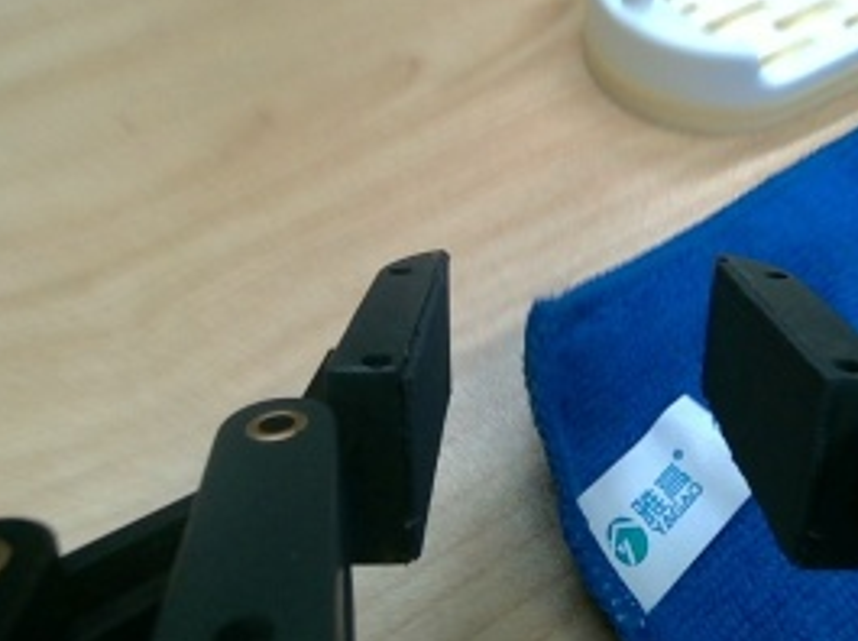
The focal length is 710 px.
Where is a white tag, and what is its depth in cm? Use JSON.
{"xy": [665, 496], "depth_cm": 12.5}
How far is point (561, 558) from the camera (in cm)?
12.3
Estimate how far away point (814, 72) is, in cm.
17.0
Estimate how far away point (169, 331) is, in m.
0.15
